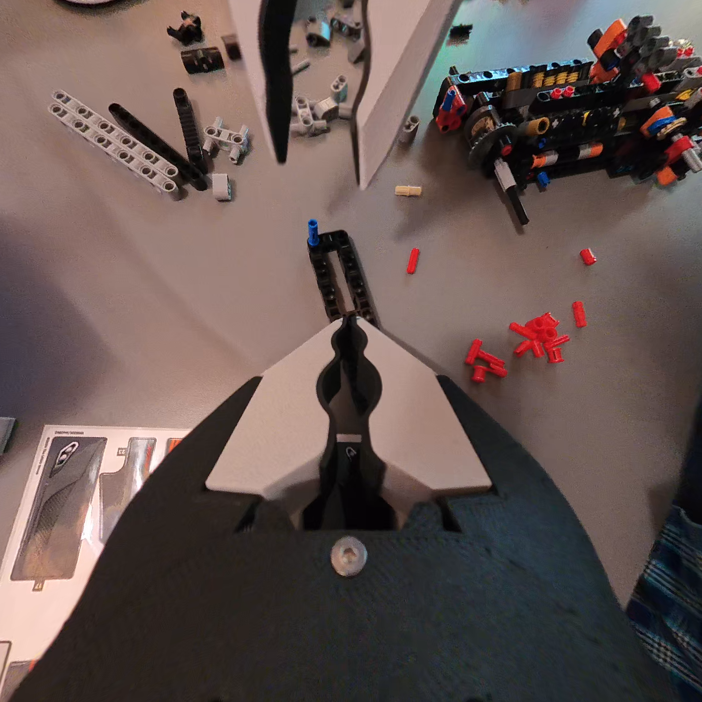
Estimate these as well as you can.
How far is the spot at [586, 192] from where the picture was taken, in mm? A rough figure will do. 198
How far is the chassis at pixel [577, 114] from where the picture was taken, in mm? A rough figure will do. 165
How far is the plain grey table at pixel [152, 304] from where the picture was taken, in mm? A rough figure will do. 155
How far is the spot at [576, 377] from where the picture was taken, in mm? A rough figure will do. 169
How far is the spot at [144, 5] from where the picture was taken, in mm? A rough figure will do. 198
How far is the spot at [630, 117] from where the picture was taken, in mm? A rough figure will do. 198
The spot at [679, 446] or the spot at [72, 507], which one's closer? spot at [72, 507]
